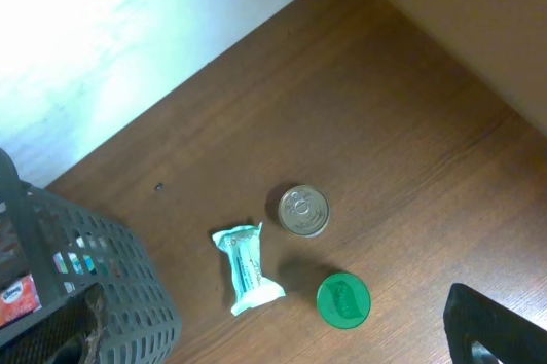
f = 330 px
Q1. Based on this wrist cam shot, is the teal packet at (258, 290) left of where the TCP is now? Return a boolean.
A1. True

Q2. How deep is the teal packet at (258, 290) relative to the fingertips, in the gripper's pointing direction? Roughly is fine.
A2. Roughly 28 cm.

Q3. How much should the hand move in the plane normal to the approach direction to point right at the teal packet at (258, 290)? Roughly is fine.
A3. Left: 3 cm / down: 26 cm.

